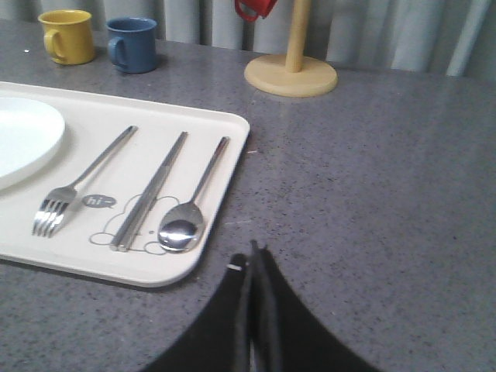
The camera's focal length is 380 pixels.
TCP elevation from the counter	0.145 m
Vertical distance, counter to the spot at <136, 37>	0.053 m
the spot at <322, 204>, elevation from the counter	0.000 m
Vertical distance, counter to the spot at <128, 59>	0.021 m
